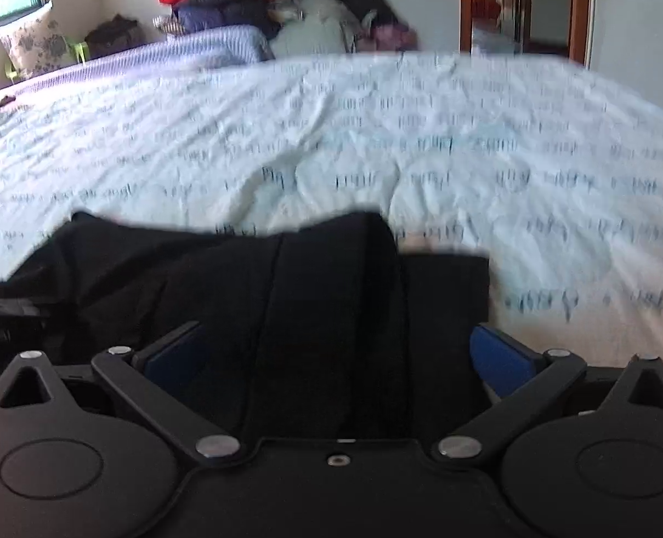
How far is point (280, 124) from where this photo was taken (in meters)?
0.411

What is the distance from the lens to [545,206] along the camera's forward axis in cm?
25.5

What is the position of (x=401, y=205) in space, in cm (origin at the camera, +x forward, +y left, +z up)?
(27.4, -4.8, 4.3)

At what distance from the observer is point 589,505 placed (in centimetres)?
4.1

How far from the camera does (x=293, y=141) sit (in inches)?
14.56

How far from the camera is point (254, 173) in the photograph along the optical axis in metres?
0.324

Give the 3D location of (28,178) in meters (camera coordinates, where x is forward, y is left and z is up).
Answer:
(0.401, 0.381, 0.104)

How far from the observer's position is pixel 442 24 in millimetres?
2101

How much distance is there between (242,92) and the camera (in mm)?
529

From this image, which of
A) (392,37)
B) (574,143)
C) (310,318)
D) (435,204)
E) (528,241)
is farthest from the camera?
(392,37)

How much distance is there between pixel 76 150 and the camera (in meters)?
0.452

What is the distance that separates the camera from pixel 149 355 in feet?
0.305

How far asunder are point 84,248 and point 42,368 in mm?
215

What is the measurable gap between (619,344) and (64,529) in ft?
0.722

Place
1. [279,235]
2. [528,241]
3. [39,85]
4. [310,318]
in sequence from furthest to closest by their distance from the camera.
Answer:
[39,85]
[528,241]
[279,235]
[310,318]

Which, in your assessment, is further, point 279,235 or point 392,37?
point 392,37

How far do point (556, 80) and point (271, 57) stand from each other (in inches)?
33.07

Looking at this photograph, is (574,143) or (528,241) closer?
(528,241)

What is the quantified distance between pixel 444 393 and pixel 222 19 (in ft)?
6.528

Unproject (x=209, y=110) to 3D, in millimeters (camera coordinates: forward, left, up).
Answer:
(479, 158, 199)

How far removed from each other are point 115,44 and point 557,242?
10.169 feet

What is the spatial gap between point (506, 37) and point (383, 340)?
424.7 cm

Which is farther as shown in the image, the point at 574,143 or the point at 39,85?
the point at 39,85
